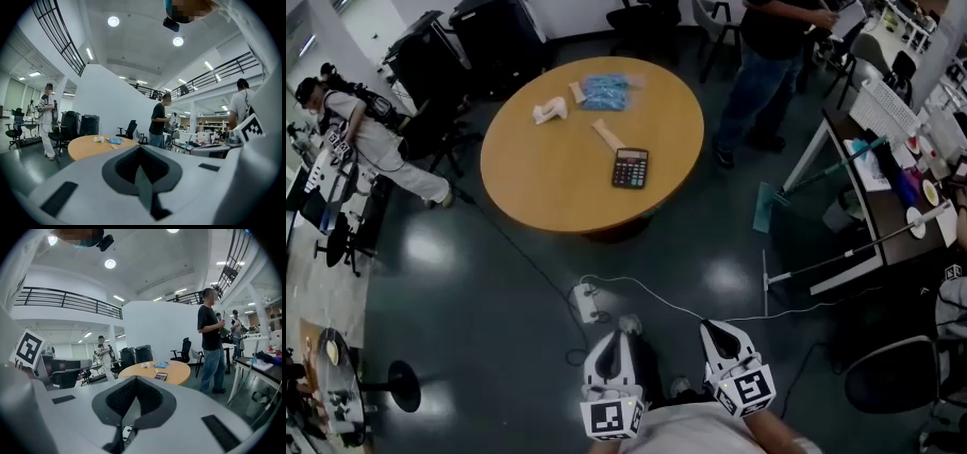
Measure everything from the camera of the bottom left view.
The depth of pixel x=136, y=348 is 2.49 metres.
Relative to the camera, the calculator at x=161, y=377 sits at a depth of 0.63 metres.
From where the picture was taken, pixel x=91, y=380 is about 2.08 metres away.
